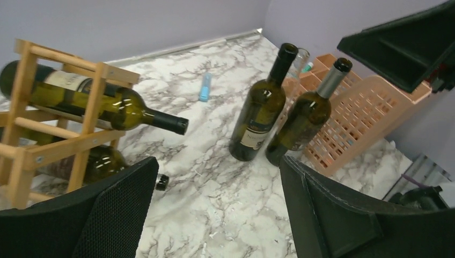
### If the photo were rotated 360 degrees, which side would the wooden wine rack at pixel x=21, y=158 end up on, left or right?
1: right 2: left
2

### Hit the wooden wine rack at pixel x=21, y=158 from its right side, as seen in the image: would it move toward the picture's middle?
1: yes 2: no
2

